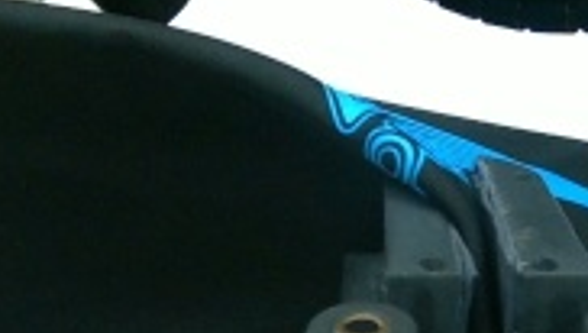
Of pixel (308, 33) and pixel (8, 30), the one with the larger depth is pixel (308, 33).
Of pixel (508, 59) and pixel (492, 260), the one with the larger depth is pixel (508, 59).
Of pixel (486, 79) and pixel (357, 263), the one with the larger depth is pixel (486, 79).
From where the picture was taken, pixel (369, 331) is about 74 millimeters away.
The Euclidean distance from pixel (357, 263) to pixel (8, 30) measures 90 millimeters.
In the real scene, pixel (308, 33) and pixel (369, 331) are separated by 396 millimeters, point to point.
